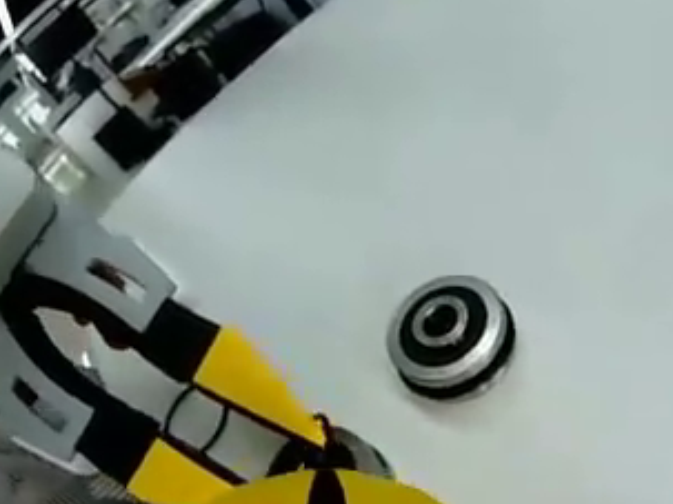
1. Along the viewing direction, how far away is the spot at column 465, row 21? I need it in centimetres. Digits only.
34.4
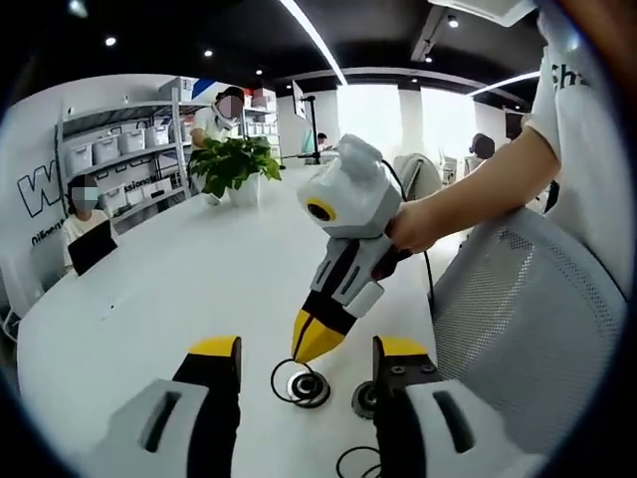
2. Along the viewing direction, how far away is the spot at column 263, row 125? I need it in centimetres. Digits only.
387.7
